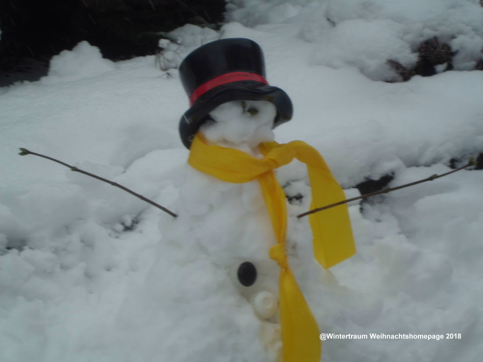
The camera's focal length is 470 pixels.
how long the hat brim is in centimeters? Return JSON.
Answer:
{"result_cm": 17}
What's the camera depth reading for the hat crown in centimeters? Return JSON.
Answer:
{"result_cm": 79}
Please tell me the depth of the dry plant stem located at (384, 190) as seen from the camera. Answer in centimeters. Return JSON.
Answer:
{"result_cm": 78}
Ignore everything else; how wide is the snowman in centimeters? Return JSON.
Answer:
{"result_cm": 26}
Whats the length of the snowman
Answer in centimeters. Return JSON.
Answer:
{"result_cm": 55}
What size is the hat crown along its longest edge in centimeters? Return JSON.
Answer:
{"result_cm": 14}
